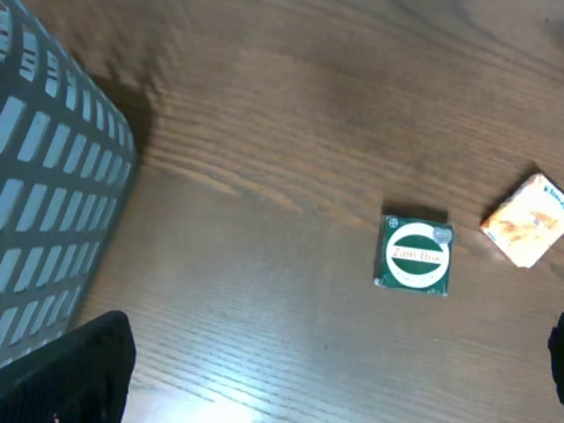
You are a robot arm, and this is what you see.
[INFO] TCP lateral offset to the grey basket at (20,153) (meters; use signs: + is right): -0.15
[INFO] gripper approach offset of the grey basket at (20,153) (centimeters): 12
